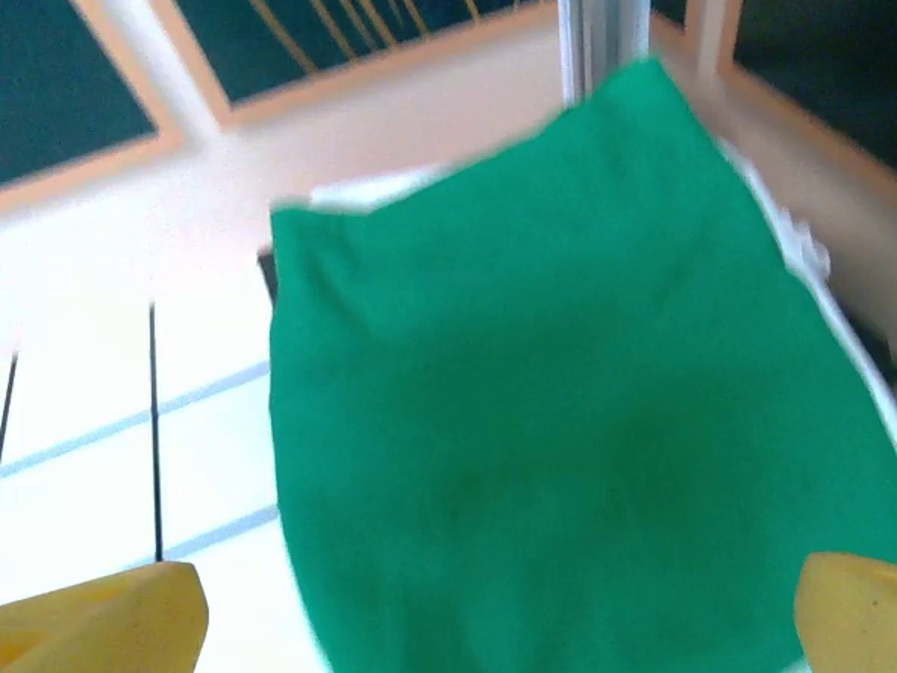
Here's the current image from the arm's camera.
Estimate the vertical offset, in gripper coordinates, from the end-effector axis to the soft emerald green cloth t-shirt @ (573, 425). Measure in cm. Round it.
It's 4 cm down.

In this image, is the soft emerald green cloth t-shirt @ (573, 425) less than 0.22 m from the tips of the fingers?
Yes

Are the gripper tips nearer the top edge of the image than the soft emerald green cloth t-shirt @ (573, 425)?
No.

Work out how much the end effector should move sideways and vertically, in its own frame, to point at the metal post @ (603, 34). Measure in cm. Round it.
The gripper should go 7 cm right and 9 cm up.

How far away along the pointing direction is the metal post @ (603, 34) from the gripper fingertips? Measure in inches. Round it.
About 14 in along the axis.

